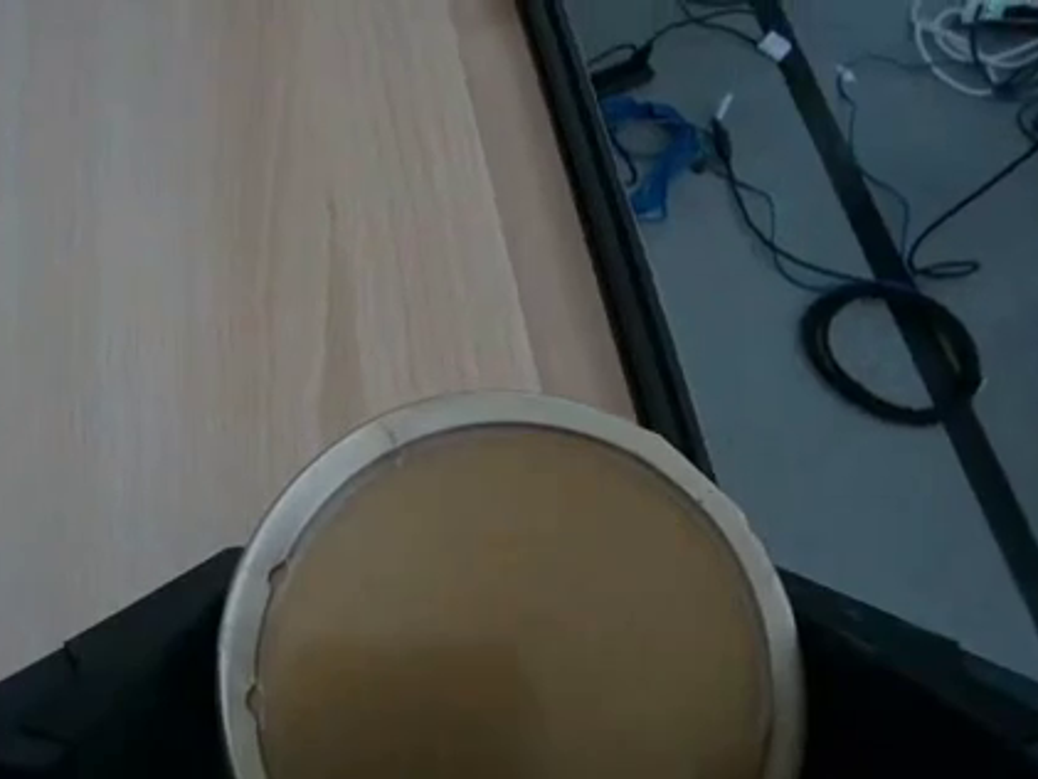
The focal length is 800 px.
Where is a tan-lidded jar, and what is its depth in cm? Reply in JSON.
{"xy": [504, 647], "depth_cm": 8.4}
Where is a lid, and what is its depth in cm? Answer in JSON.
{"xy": [240, 743], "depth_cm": 7.8}
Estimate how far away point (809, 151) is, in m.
1.546
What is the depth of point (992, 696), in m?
0.066
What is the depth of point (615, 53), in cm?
155.5
